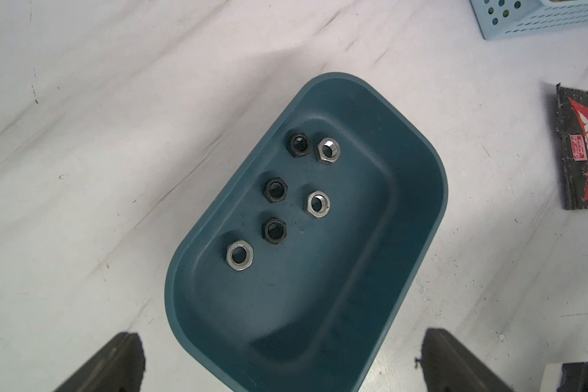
**In the image, does the silver nut @ (237,258) appear up or down from the small black nut @ (300,143)?**
down

**Tell me if the silver nut @ (237,258) is on the right or left side of the gripper as shown in the photo.**
left

**Suppose the gripper extends 14 in forward. Do the fingertips end up beyond the point level with the small black nut @ (300,143)?**
yes

**Does pushing the gripper 2 in ahead make its fingertips overshoot the silver nut @ (237,258)?**
no

**Which sideways direction is toward the small black nut @ (300,143) for the gripper, left or right?**
right

